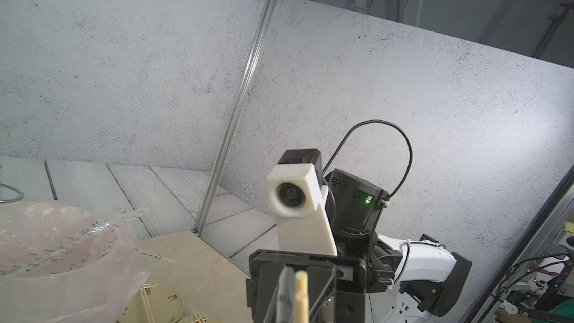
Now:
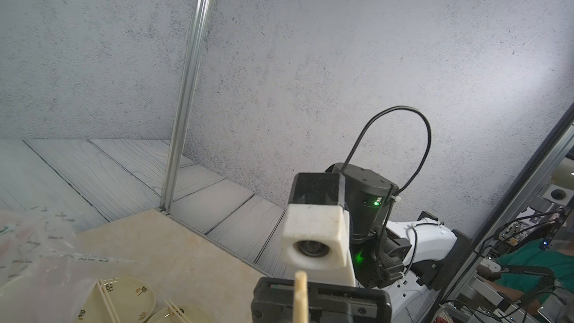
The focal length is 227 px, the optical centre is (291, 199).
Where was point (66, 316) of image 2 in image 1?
[123, 298]
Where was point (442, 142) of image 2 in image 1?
[454, 185]
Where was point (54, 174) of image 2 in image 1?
[121, 191]
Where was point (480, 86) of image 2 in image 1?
[487, 138]
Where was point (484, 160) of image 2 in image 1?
[497, 205]
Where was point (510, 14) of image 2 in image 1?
[509, 80]
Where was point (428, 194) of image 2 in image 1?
[442, 234]
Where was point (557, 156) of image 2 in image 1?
[569, 204]
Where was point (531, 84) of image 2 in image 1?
[536, 138]
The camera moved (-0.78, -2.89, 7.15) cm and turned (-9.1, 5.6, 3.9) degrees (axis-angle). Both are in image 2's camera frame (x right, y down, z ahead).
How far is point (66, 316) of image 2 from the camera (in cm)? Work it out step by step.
Same point in image 1: (123, 298)
Lens distortion: small, but non-square pixels can throw off triangulation
Depth ≈ 28.9 cm
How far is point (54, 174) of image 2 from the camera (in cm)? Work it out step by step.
Same point in image 1: (121, 191)
Lens distortion: small
Without the rotation = (121, 191) rotated by (9.1, -5.6, -3.9) degrees = (79, 166)
Parallax in x = 79 − 54 = 25 px
Pixels from centre = 79 − 291 = -212 px
Depth = (focal length × move right − pixels from centre × move ahead) / parallax = (227 × (-0.78) − (-212) × 7.15) / 25 = (-177.06 − (-1515.8)) / 25 = 1338.74 / 25 = 53.5 cm
